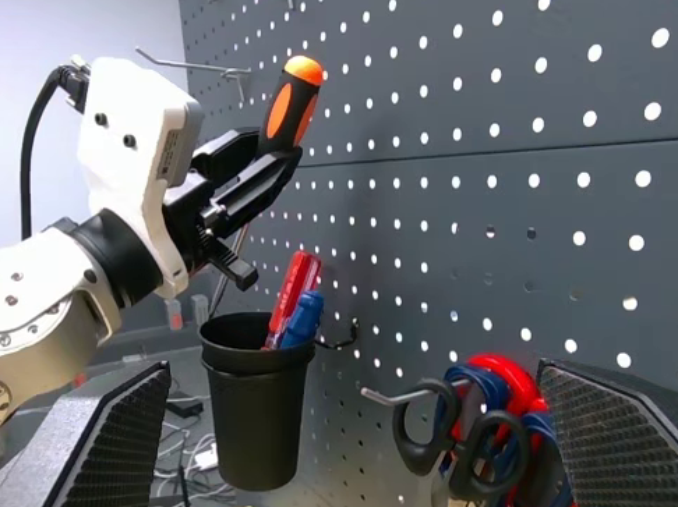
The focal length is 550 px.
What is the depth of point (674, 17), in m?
0.182
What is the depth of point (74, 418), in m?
0.077
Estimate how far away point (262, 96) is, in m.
0.438
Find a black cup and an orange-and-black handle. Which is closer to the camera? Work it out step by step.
Black cup: at (255, 383), depth ≈ 36.0 cm
Orange-and-black handle: at (293, 103), depth ≈ 32.2 cm
Depths: 32.2 < 36.0
Closer: orange-and-black handle
